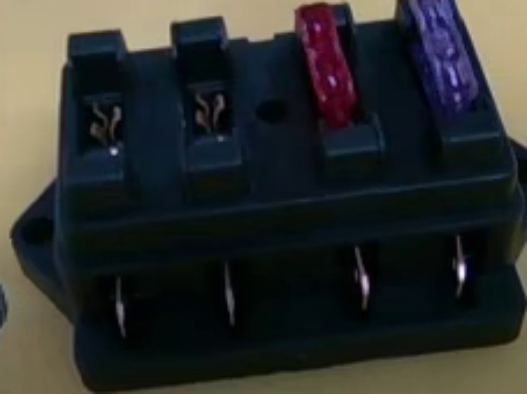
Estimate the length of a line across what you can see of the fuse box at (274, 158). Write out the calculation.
Real size ≈ 4.8 cm
Edge pixels: (260, 41), (301, 368)
Size in the image = sqrt((301 - 260)^2 + (368 - 41)^2) = 330 px
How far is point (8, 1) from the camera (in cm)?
18.3
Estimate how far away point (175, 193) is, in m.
0.120
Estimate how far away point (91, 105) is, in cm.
13.0
